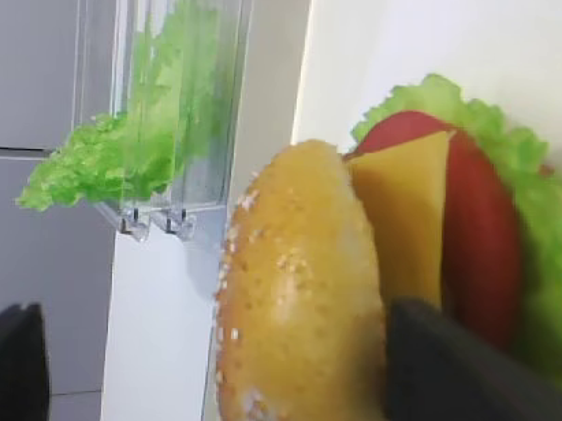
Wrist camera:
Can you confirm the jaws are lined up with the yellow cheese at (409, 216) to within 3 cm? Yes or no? No.
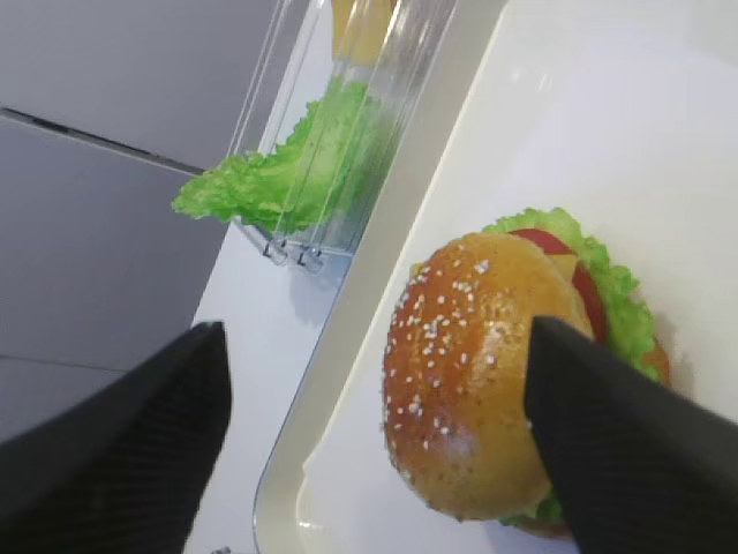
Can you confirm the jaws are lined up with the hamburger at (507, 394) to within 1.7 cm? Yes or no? No.
